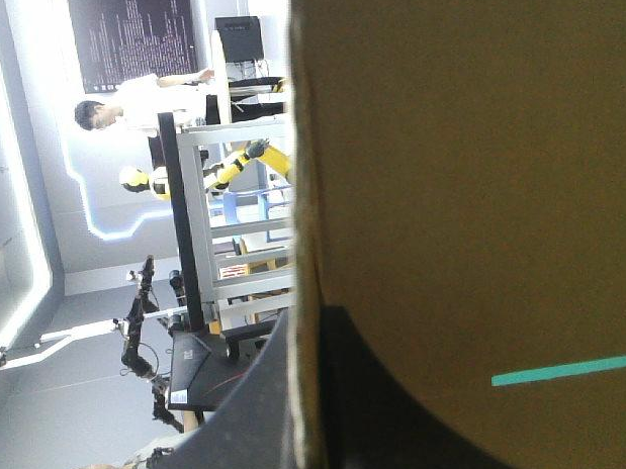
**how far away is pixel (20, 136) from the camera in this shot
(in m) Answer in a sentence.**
It's 4.44 meters away.

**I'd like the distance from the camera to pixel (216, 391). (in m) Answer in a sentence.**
That's 1.28 meters.

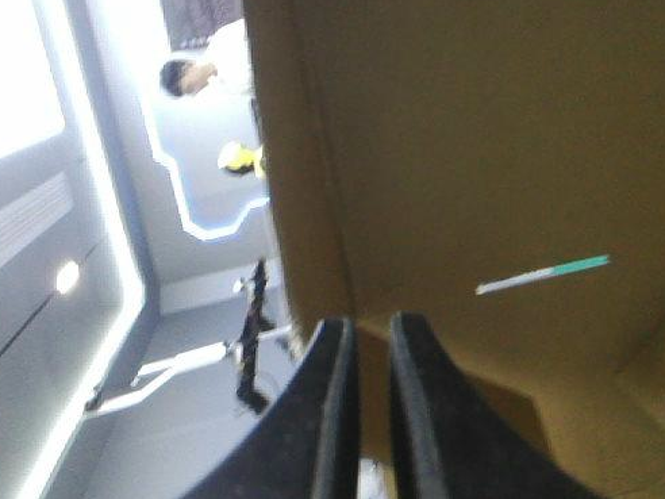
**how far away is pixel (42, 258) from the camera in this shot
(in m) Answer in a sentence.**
It's 3.69 meters away.

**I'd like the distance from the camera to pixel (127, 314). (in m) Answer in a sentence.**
That's 4.91 meters.

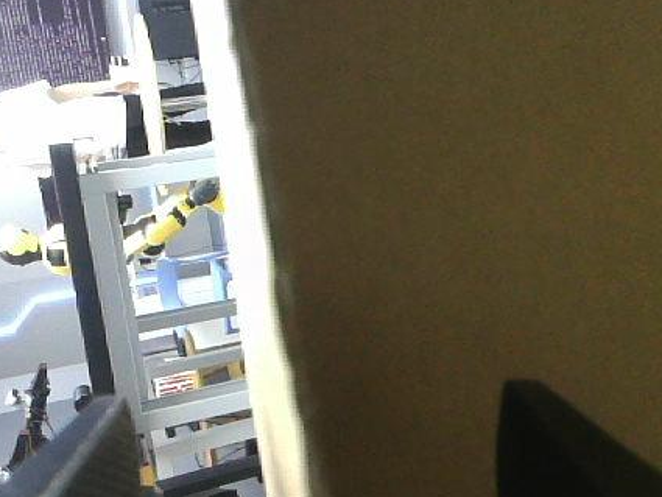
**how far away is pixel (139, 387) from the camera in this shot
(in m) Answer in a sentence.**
It's 1.72 meters away.

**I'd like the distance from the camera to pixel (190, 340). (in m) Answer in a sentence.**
That's 3.73 meters.

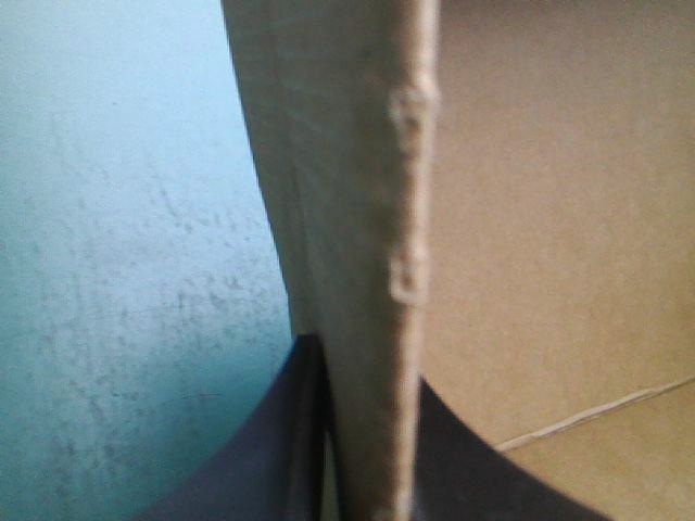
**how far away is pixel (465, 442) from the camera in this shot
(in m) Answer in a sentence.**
It's 0.08 meters away.

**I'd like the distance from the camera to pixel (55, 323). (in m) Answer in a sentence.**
That's 0.30 meters.

